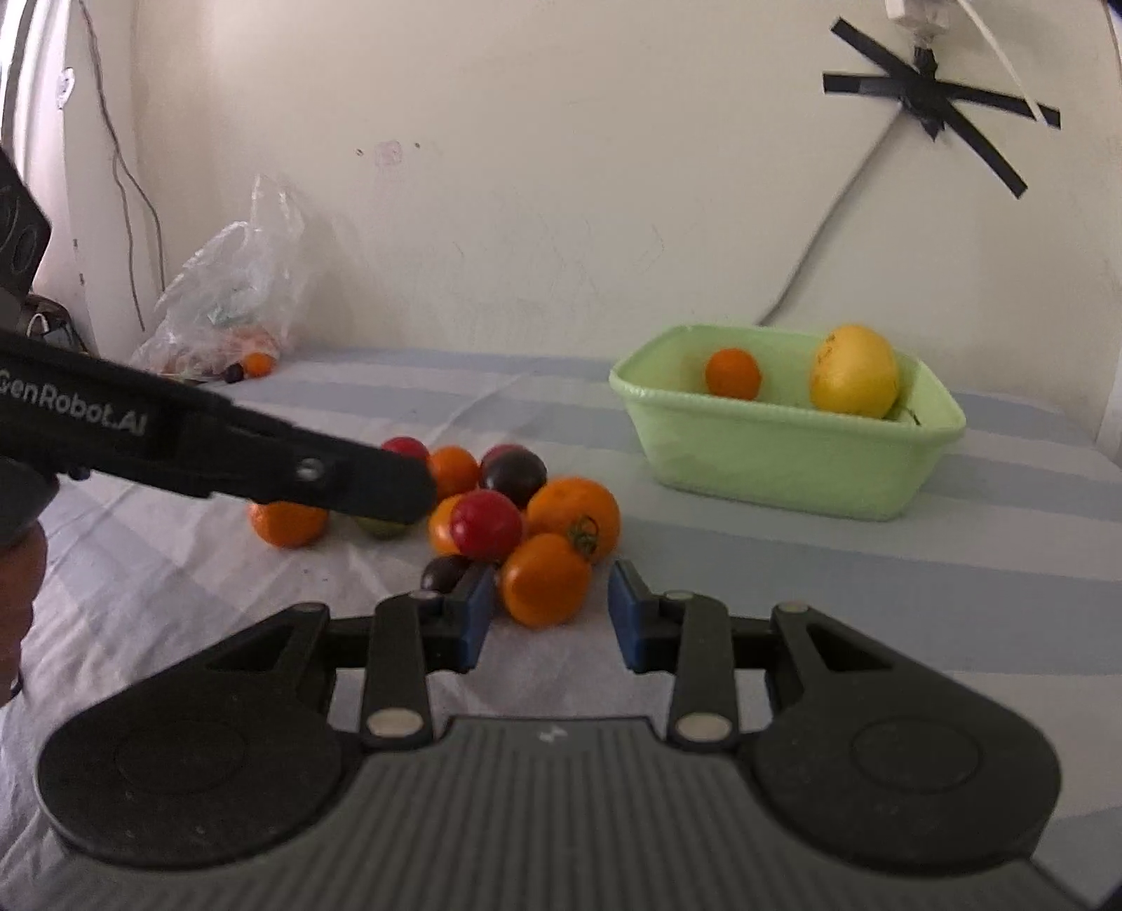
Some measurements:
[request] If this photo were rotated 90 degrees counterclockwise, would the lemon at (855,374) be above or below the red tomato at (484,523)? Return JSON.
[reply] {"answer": "above"}
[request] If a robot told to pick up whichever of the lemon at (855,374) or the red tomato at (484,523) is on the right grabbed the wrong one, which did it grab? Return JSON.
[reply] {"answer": "the red tomato"}
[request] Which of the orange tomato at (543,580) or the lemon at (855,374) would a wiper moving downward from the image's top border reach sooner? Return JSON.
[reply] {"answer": "the lemon"}
